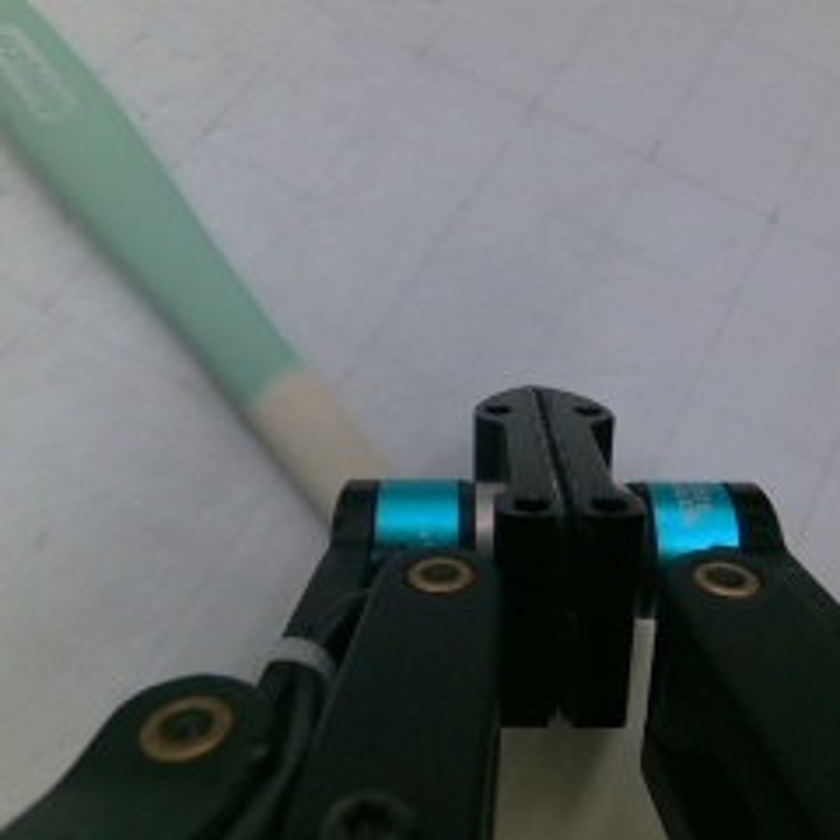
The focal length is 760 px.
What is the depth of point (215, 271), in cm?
12.2
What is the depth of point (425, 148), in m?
0.137
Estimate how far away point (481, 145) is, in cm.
13.8
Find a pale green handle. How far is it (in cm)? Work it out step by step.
Pixel: (78, 138)
Opposite edges: (76, 213), (152, 152)
Span in pixels = √((152 − 76)² + (213 − 152)²) = 97 px
Physical span ≈ 1.7 cm
Depth = focal length × physical span ÷ span in pixels = 760 × 1.7 ÷ 97 = 13.3 cm
